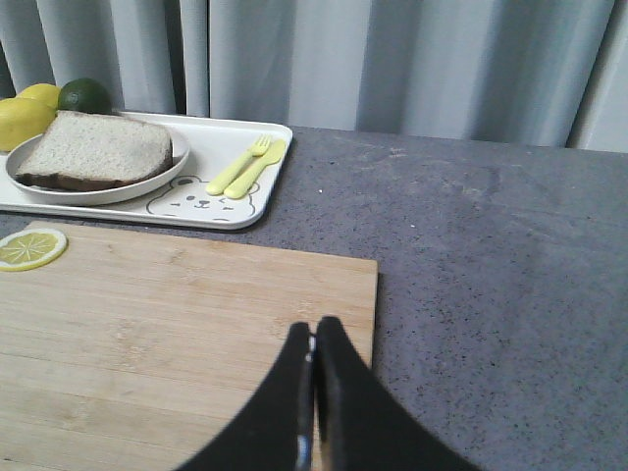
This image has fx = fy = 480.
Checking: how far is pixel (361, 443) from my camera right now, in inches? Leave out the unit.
2.6
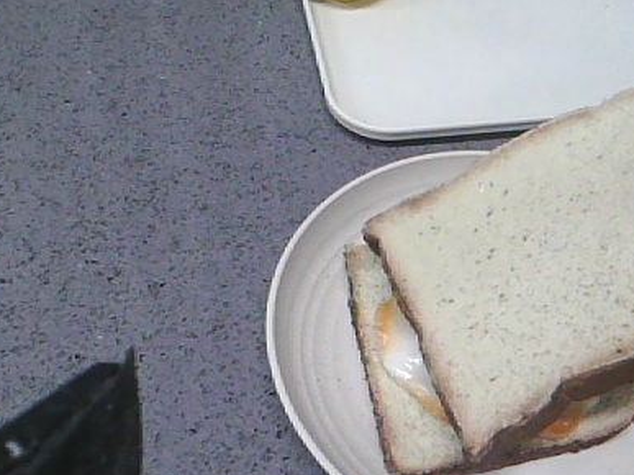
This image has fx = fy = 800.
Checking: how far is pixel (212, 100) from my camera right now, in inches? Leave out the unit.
17.5
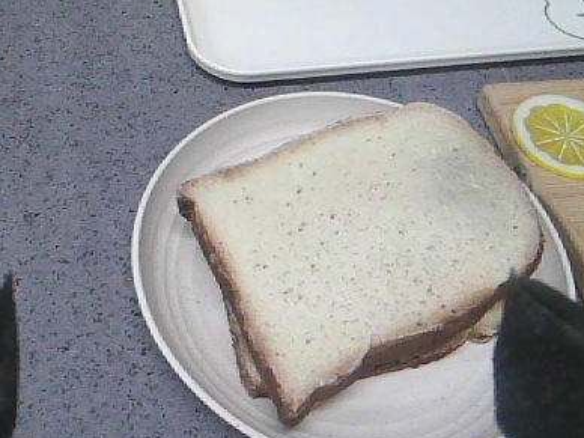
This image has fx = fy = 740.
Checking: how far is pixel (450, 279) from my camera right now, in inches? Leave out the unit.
12.0
